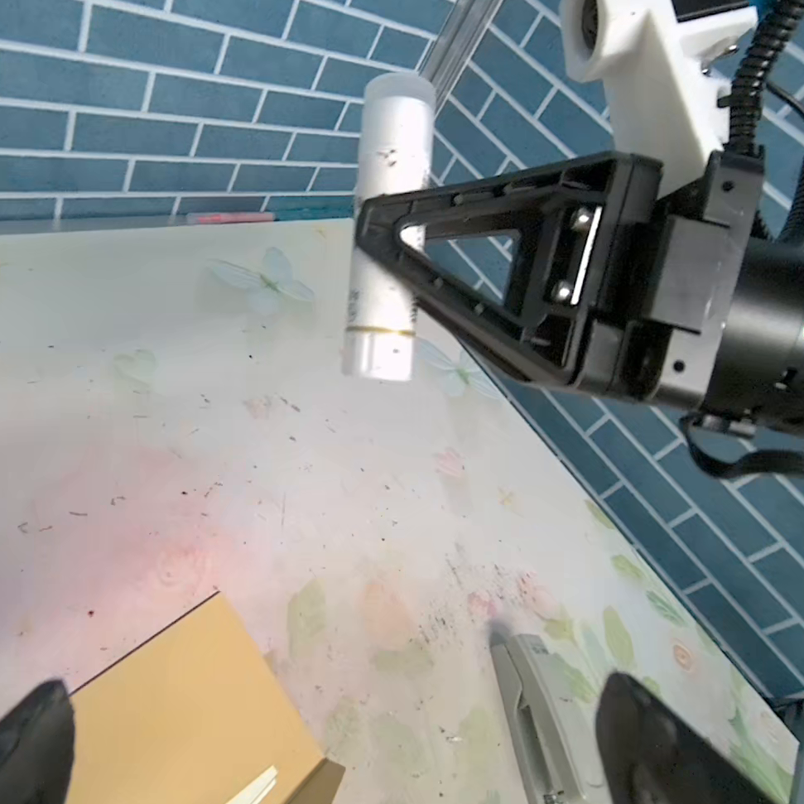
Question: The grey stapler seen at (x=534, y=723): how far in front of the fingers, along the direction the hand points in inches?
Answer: Something like 7.1 inches.

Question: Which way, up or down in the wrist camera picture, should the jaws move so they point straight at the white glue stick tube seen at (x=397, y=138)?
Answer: Should be up.

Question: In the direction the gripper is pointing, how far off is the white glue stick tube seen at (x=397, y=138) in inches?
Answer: Around 5.8 inches to go.

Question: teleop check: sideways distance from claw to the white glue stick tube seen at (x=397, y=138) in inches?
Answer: Estimate: 1.0 inches to the right.

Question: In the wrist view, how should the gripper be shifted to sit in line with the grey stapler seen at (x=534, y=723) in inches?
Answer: You'd go 5.7 inches to the right and 11.1 inches down.

